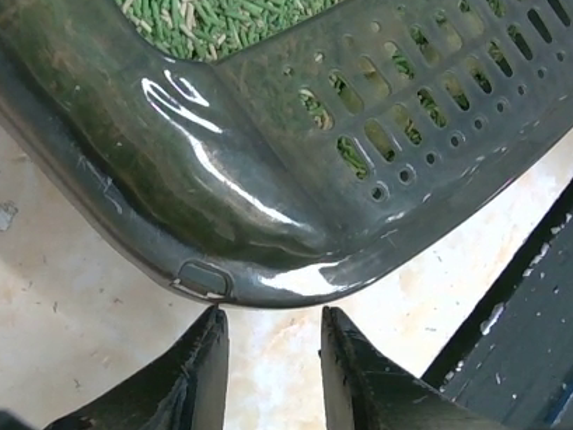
Quick one: the surface at (376,179) or the surface at (185,87), which is farther out from the camera? Reply in plain English.
Answer: The more distant is the surface at (376,179).
What distance separates the surface at (95,307) from the camera (cm)? Reply in plain English.
Answer: Somewhere near 18.4 cm.
Quick one: depth of the surface at (460,167) (cm)? Reply in plain English.
Answer: 15.5 cm, roughly.
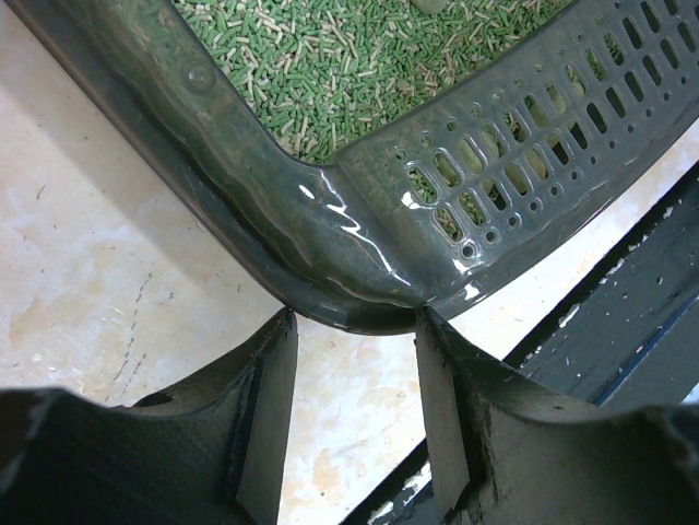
Quick one: the surface at (661,291) or the surface at (107,310), which is farther out from the camera? Reply in plain English.
Answer: The more distant is the surface at (661,291).
What distance separates the surface at (31,121) from the camera (cm)? Reply in plain English.
Answer: Somewhere near 16.2 cm.
Quick one: depth of the surface at (27,286) (cm)? Reply in plain English.
Answer: 16.9 cm, roughly.
